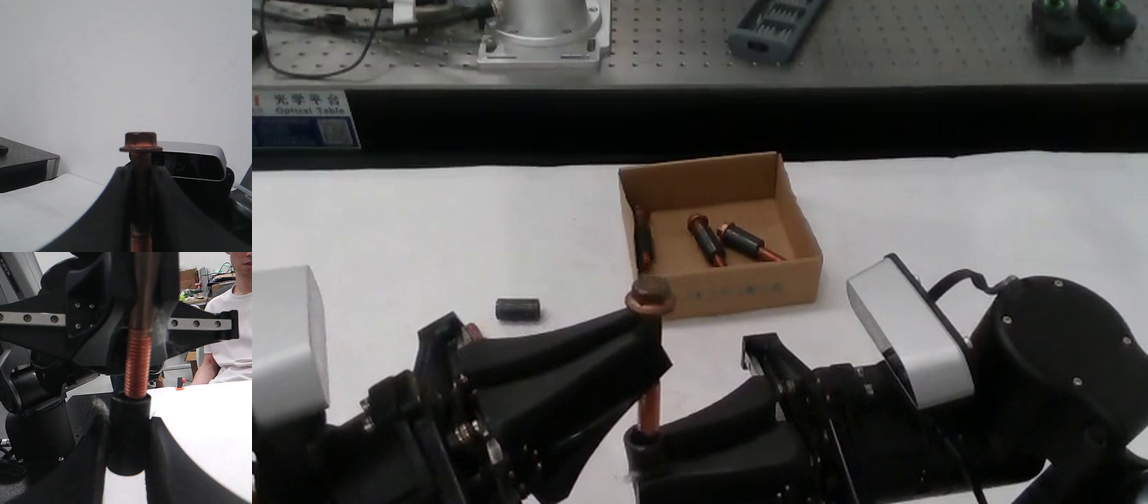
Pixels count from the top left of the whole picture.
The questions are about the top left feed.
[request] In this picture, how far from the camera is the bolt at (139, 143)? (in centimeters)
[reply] 12 centimeters
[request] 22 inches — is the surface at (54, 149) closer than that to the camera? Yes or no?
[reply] No
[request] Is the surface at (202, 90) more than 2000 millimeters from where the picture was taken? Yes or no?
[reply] No
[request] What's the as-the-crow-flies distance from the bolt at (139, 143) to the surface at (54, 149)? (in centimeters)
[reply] 89 centimeters
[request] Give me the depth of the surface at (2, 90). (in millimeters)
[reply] 1037 millimeters
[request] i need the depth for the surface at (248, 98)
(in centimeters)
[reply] 71 centimeters
